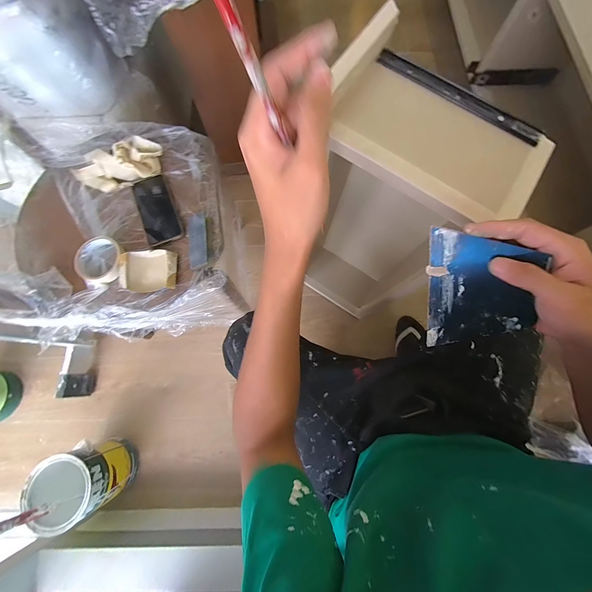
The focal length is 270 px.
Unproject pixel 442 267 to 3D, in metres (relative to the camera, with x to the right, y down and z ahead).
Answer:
(0.153, -0.030, 0.279)

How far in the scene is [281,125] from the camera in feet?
0.601

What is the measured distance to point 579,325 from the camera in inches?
9.09

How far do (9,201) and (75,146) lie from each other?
287 millimetres

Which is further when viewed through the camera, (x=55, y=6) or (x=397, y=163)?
(x=55, y=6)

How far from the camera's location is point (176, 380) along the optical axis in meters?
0.902

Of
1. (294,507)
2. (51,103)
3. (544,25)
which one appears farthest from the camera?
(544,25)

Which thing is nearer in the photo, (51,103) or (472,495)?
(472,495)

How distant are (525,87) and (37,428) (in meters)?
1.996

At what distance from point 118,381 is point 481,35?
69.57 inches

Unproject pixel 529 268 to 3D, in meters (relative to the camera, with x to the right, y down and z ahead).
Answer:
(0.211, -0.025, 0.240)

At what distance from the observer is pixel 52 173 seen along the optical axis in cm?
59.7

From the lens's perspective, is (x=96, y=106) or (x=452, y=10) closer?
(x=96, y=106)

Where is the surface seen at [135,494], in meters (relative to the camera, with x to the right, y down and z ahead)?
(-0.480, 0.594, 0.796)

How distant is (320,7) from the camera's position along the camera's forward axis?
1447 mm

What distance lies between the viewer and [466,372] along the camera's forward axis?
0.509 m

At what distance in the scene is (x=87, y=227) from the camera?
0.568 m

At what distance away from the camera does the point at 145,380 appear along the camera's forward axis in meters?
0.896

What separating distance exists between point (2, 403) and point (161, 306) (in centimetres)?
77.3

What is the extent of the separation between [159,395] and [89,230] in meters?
0.570

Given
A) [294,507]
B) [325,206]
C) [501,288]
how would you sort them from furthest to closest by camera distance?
[501,288] > [294,507] > [325,206]

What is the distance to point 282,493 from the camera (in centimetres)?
25.3

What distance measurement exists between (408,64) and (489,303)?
0.344 metres
